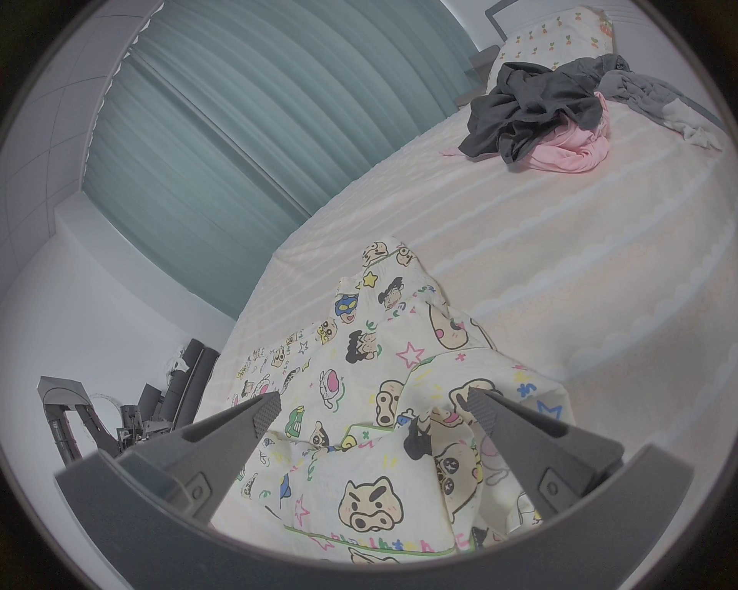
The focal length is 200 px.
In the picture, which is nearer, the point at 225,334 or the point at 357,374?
the point at 357,374

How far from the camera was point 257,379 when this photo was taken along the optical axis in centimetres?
37.7

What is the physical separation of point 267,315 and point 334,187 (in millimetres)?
1073

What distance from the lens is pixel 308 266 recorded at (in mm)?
584

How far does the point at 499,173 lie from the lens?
0.263m

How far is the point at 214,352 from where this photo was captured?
1.746 meters

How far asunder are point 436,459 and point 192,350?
2.392 metres

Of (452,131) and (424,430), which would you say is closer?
(424,430)

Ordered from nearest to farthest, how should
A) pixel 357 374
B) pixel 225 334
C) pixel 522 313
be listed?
pixel 522 313 → pixel 357 374 → pixel 225 334

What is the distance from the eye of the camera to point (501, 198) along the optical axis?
23.0cm

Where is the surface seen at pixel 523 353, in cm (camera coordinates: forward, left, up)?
(12.4, -11.8, -4.5)

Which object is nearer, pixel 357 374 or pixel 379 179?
pixel 357 374

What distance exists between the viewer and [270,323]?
52.4 cm

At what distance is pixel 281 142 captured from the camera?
3.396ft

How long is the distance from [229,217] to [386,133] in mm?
1354

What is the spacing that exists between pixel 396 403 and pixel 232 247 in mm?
1951

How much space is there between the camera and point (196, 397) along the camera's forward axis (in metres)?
1.345

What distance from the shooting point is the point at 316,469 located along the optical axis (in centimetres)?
13.8

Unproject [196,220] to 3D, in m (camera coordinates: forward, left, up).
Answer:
(1.322, 1.485, 0.641)

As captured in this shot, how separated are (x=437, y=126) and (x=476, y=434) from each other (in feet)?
3.705

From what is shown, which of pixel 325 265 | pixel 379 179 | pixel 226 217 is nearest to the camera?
pixel 325 265

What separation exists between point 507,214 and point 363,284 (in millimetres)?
212

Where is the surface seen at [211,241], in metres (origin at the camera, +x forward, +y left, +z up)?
(1.471, 1.417, 0.485)
